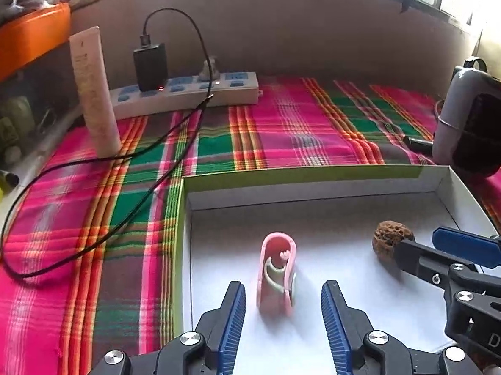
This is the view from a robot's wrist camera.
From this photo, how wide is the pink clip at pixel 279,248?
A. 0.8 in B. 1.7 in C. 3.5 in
A. 0.8 in
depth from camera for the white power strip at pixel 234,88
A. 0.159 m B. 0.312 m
B. 0.312 m
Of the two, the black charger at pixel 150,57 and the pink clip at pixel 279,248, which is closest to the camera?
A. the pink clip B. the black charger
A. the pink clip
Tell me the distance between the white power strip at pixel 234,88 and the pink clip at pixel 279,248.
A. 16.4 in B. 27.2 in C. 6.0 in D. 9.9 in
D. 9.9 in
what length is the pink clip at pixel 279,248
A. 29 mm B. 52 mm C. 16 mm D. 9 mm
B. 52 mm
